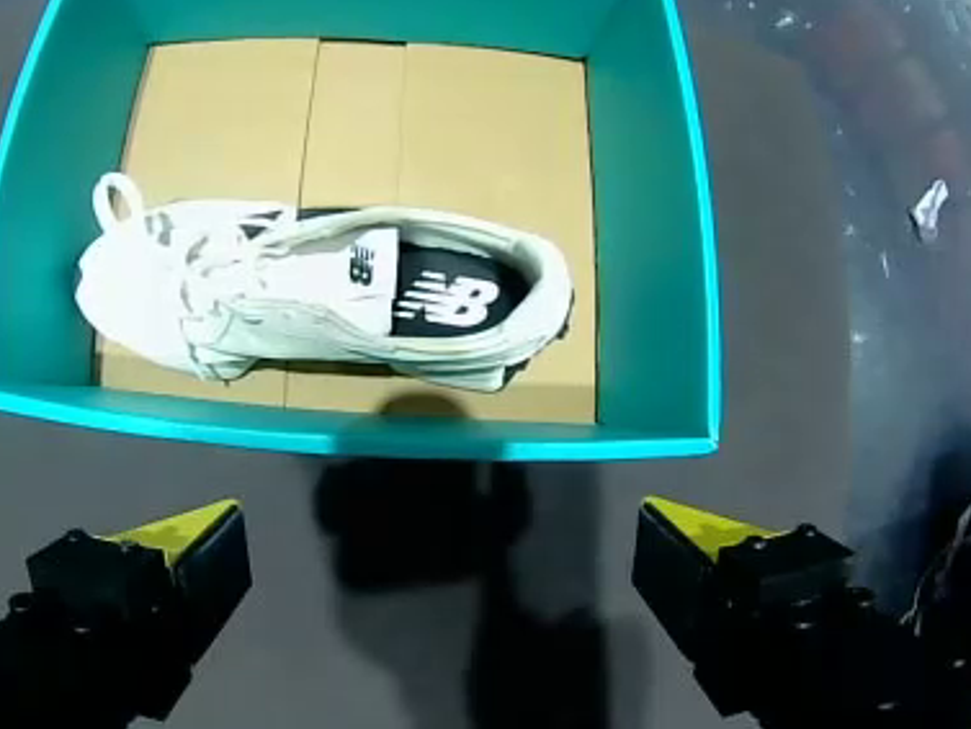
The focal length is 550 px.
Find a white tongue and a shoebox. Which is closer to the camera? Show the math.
White tongue: at (354, 276), depth ~ 25.4 cm
Shoebox: at (312, 55), depth ~ 37.3 cm
Depths: 25.4 < 37.3
Answer: white tongue
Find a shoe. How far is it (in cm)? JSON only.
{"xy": [209, 287], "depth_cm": 25.9}
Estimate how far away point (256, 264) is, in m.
0.26
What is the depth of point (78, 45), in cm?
25.5
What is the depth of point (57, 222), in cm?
27.1
